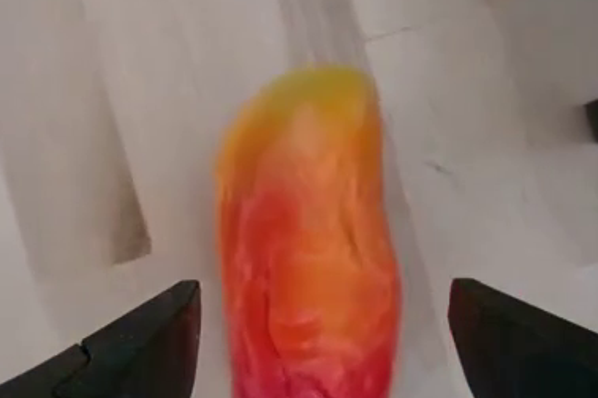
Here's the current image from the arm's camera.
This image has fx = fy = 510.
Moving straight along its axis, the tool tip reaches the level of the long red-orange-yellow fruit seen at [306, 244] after 2.7 centimetres.
